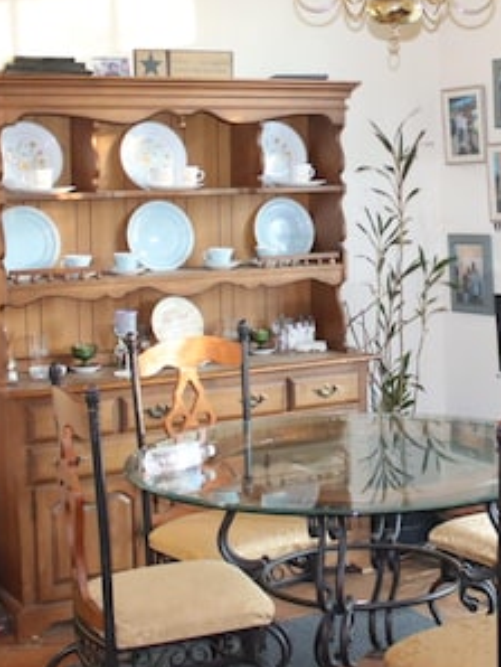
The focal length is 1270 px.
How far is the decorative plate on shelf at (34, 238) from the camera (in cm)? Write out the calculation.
Endpoints: (30, 205), (30, 271)
Physical span ≈ 24.4 cm
Span in pixels = 271 - 205 = 66 px
Distance from the camera = focal length · physical span / span in pixels = 1270 · 24.4 / 66 = 469.5 cm
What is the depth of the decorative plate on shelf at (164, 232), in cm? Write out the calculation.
Endpoints: (160, 200), (160, 271)
Physical span ≈ 28.3 cm
Span in pixels = 271 - 200 = 71 px
Distance from the camera = focal length · physical span / span in pixels = 1270 · 28.3 / 71 = 506.2 cm
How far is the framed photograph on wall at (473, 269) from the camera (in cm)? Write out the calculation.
Endpoints: (469, 233), (471, 314)
Physical span ≈ 35.5 cm
Span in pixels = √((471 - 469)² + (314 - 233)²) = 81 px
Distance from the camera = focal length · physical span / span in pixels = 1270 · 35.5 / 81 = 556.6 cm
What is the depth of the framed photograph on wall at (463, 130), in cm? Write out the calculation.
Endpoints: (462, 87), (465, 164)
Physical span ≈ 34.3 cm
Span in pixels = √((465 - 462)² + (164 - 87)²) = 77 px
Distance from the camera = focal length · physical span / span in pixels = 1270 · 34.3 / 77 = 565.7 cm
